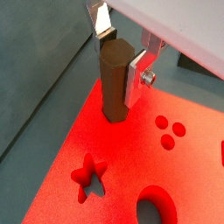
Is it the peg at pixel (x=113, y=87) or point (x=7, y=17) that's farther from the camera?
Point (x=7, y=17)

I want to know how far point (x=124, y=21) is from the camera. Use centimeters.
37.2 cm

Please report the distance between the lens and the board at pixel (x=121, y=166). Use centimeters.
14.3 cm

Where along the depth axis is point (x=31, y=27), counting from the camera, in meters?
0.246 m

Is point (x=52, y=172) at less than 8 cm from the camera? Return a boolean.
False

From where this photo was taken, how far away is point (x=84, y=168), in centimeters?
14.8 cm

